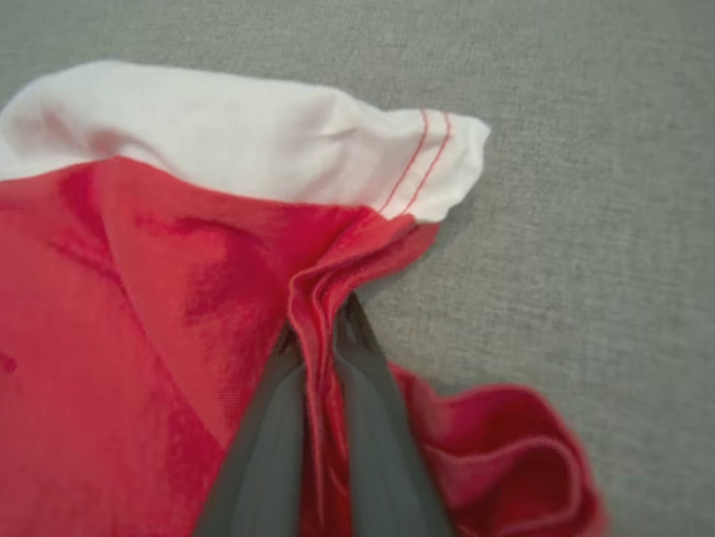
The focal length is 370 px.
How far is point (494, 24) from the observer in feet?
0.434

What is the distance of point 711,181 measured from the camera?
0.104 meters

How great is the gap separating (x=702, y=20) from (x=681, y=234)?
0.085 metres

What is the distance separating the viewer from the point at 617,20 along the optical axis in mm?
128

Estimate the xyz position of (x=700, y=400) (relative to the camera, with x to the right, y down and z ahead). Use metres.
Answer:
(0.075, 0.029, 0.086)

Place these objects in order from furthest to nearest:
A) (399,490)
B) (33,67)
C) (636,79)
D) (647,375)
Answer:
(33,67) > (636,79) > (647,375) > (399,490)

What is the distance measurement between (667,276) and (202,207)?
0.122 m

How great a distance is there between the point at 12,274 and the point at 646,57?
217 mm

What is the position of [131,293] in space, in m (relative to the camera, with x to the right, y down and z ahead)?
(-0.065, 0.007, 0.098)

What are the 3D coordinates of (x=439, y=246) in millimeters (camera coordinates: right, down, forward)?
(22, -6, 103)

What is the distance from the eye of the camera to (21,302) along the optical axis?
104mm

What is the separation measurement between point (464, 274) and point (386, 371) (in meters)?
0.039

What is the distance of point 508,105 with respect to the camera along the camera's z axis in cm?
11.8

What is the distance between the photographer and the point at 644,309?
9.3 centimetres

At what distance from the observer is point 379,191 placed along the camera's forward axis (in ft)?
0.337

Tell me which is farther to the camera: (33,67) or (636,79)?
(33,67)

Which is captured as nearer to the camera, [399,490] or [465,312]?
[399,490]

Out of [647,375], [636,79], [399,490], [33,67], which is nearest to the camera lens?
[399,490]

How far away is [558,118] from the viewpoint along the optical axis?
0.115m

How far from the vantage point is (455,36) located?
0.131 meters

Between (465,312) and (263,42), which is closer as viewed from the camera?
(465,312)

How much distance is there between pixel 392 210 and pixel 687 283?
0.073 meters

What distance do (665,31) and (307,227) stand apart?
5.25 inches
